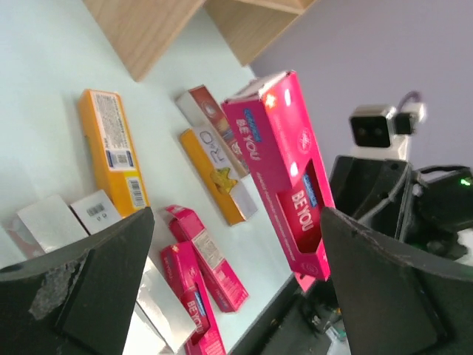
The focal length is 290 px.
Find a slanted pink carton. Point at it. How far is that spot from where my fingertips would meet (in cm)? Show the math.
Where the fingertips would meet: at (235, 214), depth ~ 14.9 cm
Slanted pink carton: at (267, 114), depth ~ 16.6 cm
Forward = object depth - fingertip depth = 16.6 - 14.9 = 1.7 cm
Right of the fingertips ~ 1.8 cm
Down from the fingertips ~ -5.5 cm
Distance = sqrt(forward**2 + right**2 + down**2) = sqrt(1.7**2 + 1.8**2 + (-5.5)**2) = 6.0 cm
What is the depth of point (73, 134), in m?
0.39
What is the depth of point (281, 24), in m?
0.71
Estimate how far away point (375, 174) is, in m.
0.29
